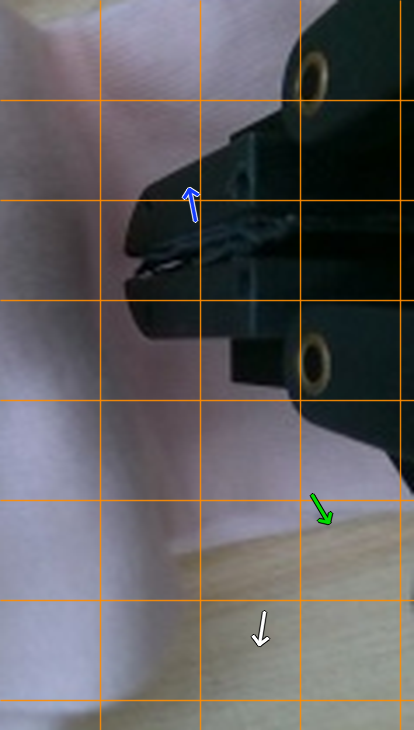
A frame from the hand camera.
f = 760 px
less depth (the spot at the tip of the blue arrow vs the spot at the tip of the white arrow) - the spot at the tip of the blue arrow
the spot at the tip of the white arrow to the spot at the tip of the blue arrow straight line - 8 cm
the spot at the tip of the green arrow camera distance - 12 cm
